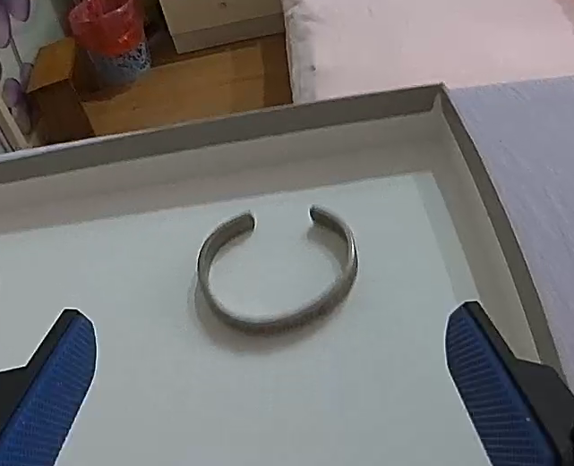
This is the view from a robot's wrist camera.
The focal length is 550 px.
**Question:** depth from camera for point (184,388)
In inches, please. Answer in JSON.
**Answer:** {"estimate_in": 8.3}

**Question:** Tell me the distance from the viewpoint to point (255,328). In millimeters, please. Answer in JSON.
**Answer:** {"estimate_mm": 220}

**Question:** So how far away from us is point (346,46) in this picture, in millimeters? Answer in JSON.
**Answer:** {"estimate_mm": 948}

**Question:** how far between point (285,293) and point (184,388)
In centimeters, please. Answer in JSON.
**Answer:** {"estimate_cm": 5.8}

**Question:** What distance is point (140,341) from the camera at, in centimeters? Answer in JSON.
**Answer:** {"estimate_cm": 23.0}

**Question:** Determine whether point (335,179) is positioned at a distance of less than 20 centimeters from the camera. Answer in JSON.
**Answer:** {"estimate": false}

